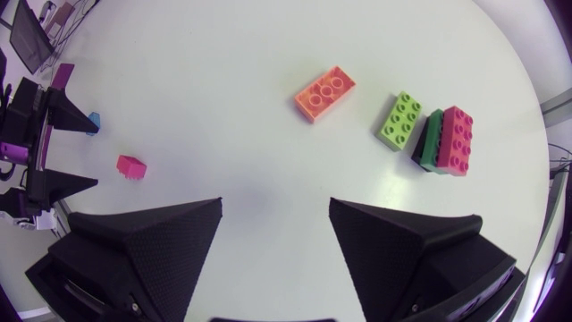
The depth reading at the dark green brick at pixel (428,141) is 6.8 inches.
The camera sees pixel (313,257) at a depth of 7.8 inches.
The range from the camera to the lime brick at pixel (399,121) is 7.3 inches.
